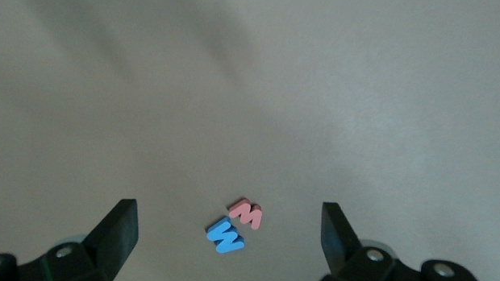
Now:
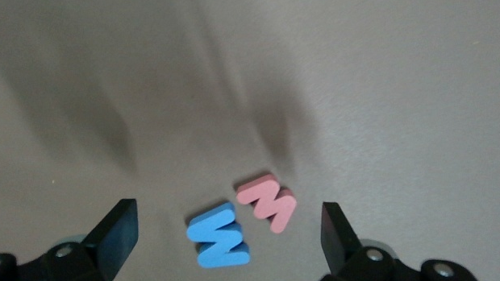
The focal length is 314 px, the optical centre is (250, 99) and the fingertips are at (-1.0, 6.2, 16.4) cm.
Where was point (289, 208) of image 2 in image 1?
[259, 216]
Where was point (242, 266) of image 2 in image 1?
[241, 249]
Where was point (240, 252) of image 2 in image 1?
[238, 241]
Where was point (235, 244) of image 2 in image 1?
[234, 238]
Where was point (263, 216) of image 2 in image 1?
[245, 222]
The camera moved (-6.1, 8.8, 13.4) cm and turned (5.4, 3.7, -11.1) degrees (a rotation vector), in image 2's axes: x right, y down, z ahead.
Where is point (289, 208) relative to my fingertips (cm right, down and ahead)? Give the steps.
In image 1: (259, 216)
Lens distortion: small
Corrected for the turn = (259, 216) rotated by (-5.4, -3.7, 11.1) degrees = (212, 249)
Parallax in x = 212 − 289 = -77 px
Pixels from centre = 212 − 250 = -38 px
Depth = (focal length × move right − pixels from centre × move ahead) / parallax = (314 × (-6.1) − (-38) × 13.4) / (-77) = (-1915.4 − (-509.2)) / (-77) = -1406.2 / (-77) = 18.3 cm
Right of the camera = (x − centre x) × depth / focal length = (289 − 250) × 18.3 / 314 = 2.3 cm
Down from the camera = (y − centre y) × depth / focal length = (208 − 99) × 18.3 / 314 = 6.4 cm
From the fingertips = (right, down, depth) − fingertips = (2.3, 6.4, 18.3) − (-1.0, 6.2, 16.4) = (3.3, 0.2, 1.9) cm
Would closing now pinch that exact spot? no
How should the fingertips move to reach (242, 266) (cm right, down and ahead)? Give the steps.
In image 1: (241, 249)
Lens distortion: small
Corrected for the turn = (241, 249) rotated by (-5.4, -3.7, 11.1) degrees = (186, 281)
Parallax in x = 186 − 242 = -56 px
Pixels from centre = 186 − 250 = -64 px
Depth = (focal length × move right − pixels from centre × move ahead) / parallax = (314 × (-6.1) − (-64) × 13.4) / (-56) = (-1915.4 − (-857.6)) / (-56) = -1057.8 / (-56) = 18.9 cm
Right of the camera = (x − centre x) × depth / focal length = (242 − 250) × 18.9 / 314 = -0.5 cm
Down from the camera = (y − centre y) × depth / focal length = (266 − 99) × 18.9 / 314 = 10.1 cm
From the fingertips = (right, down, depth) − fingertips = (-0.5, 10.1, 18.9) − (-1.0, 6.2, 16.4) = (0.5, 3.9, 2.5) cm
Would closing now pinch that exact spot? no
